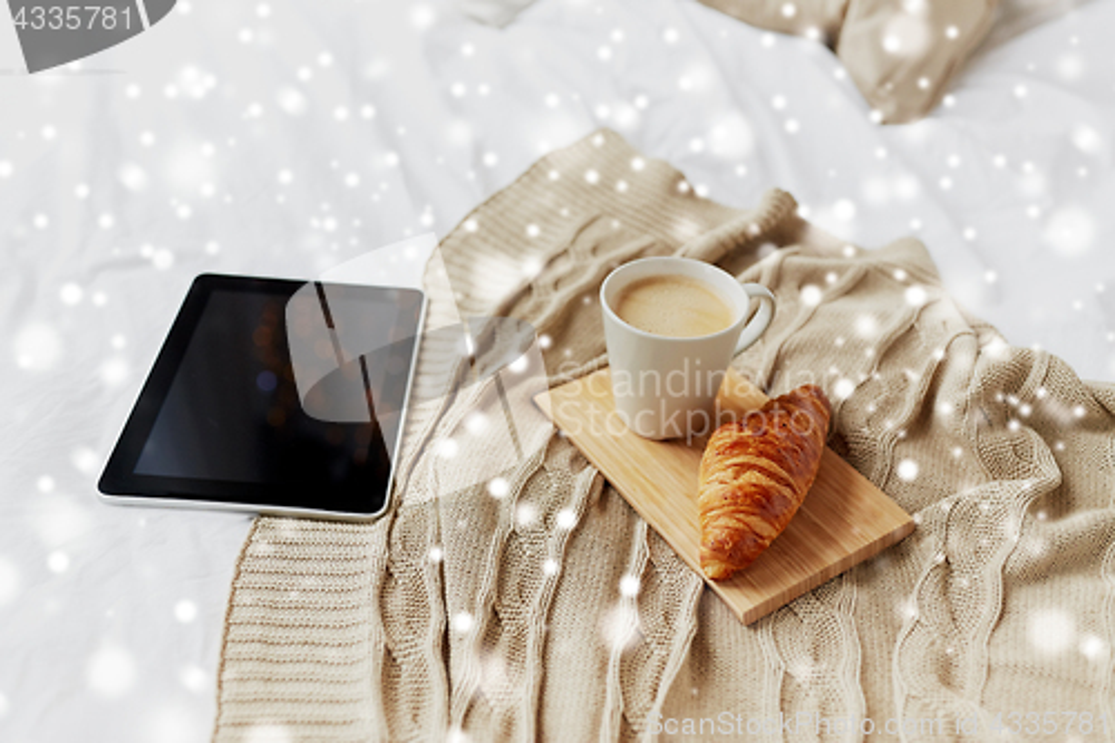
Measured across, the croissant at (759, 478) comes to 6 cm.
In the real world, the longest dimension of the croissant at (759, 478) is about 12 cm.
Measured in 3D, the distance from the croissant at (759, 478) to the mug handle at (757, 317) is 14 cm.
